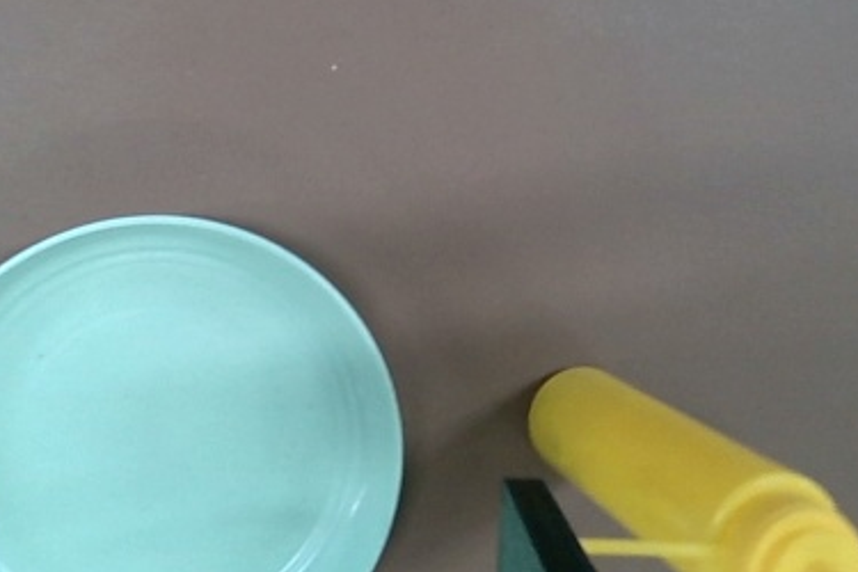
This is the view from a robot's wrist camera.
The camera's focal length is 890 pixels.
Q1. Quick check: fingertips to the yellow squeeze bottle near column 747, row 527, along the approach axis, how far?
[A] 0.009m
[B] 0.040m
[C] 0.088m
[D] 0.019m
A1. [C]

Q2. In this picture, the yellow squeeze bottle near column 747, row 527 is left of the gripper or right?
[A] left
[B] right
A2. [B]

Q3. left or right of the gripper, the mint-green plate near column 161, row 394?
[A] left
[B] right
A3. [A]

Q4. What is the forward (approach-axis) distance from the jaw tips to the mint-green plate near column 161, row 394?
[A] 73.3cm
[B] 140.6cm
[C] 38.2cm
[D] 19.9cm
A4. [D]

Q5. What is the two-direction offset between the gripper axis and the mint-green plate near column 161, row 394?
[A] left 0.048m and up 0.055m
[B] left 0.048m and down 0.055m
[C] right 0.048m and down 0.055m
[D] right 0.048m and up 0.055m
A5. [B]

